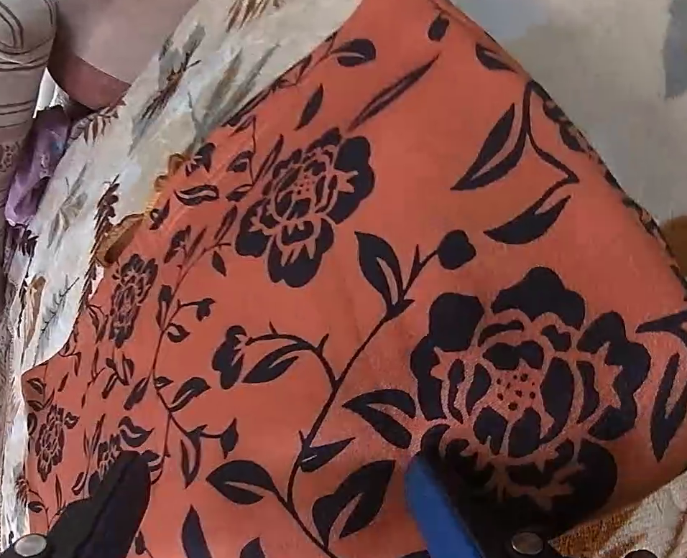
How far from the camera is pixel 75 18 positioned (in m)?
0.49

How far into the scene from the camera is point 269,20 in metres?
0.32

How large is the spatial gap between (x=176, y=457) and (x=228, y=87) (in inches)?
11.27

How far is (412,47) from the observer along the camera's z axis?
0.548ft

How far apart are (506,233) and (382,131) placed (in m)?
0.07

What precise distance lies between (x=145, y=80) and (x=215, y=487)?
0.56 m

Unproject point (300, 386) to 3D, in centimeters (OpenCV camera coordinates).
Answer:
(-1.4, 3.6, 14.5)

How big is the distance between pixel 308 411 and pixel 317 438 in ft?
0.03

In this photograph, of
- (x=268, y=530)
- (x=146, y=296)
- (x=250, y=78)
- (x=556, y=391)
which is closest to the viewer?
(x=556, y=391)

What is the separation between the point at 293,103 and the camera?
0.22 meters

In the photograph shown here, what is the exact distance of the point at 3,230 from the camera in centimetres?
64.3

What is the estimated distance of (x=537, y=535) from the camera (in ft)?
0.24

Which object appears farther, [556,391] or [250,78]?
[250,78]

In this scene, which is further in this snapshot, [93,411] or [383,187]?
[93,411]

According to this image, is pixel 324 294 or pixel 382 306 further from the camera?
pixel 324 294

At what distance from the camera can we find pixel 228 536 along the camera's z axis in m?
0.14

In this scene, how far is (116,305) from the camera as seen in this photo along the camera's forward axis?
0.985 ft

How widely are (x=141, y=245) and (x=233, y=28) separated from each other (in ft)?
0.76

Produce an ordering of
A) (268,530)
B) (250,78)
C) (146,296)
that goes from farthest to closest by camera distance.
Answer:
(250,78) > (146,296) > (268,530)

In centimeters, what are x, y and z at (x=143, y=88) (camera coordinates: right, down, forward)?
(-25.5, -26.6, 51.2)

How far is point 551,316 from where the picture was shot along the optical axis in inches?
3.85

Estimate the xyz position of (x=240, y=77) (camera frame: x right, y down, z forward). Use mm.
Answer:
(-77, -165, 325)

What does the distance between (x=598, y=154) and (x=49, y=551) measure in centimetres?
18.4
